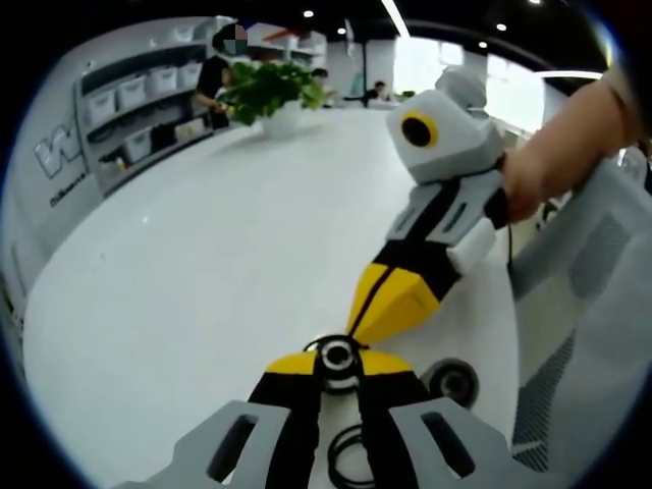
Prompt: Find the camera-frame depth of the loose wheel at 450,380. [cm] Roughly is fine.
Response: The loose wheel at 450,380 sits about 10 cm away.

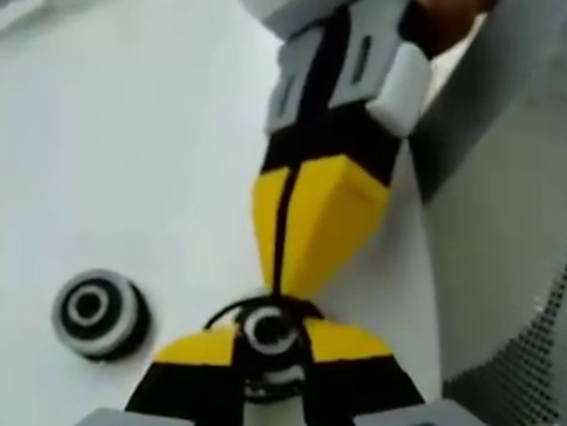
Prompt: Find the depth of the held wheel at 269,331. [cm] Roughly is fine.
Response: The held wheel at 269,331 sits about 13 cm away.

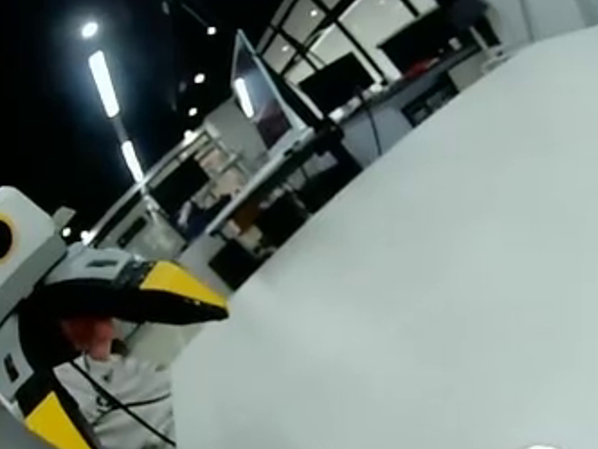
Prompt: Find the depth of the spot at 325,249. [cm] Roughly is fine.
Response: The spot at 325,249 sits about 44 cm away.

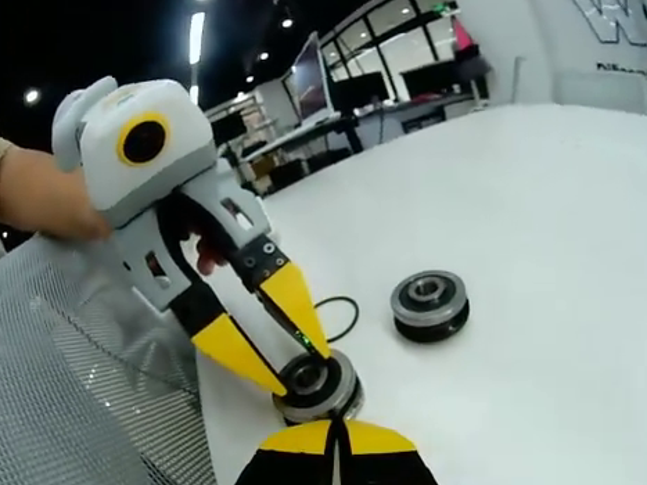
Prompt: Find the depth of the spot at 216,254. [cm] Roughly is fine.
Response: The spot at 216,254 sits about 18 cm away.

